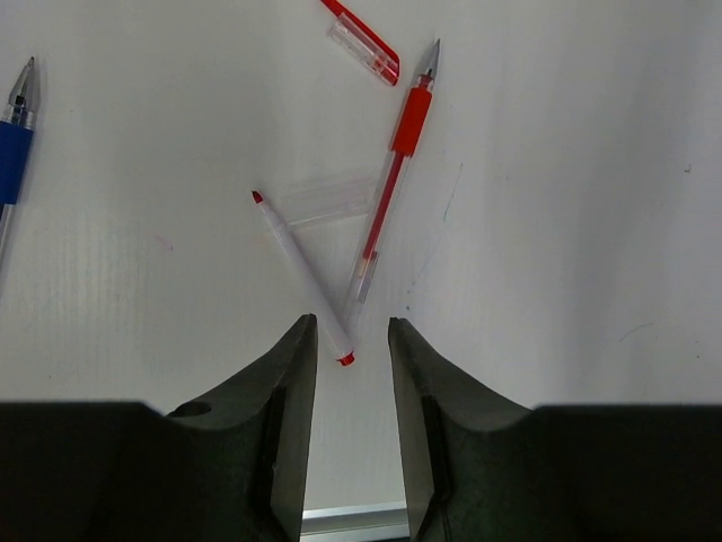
**Question:** Should a hand pushing the blue pen at pixel (18, 115) toward the gripper rest on its right side, camera's view?
**Answer:** no

**Question:** Scanning this photo from bottom to top, which do you reach first, the white-barrelled pen at pixel (332, 328) or the blue pen at pixel (18, 115)?
**Answer:** the white-barrelled pen

**Question:** If you covered the right half of this photo with your hand, would most of the blue pen at pixel (18, 115) still be visible?
**Answer:** yes

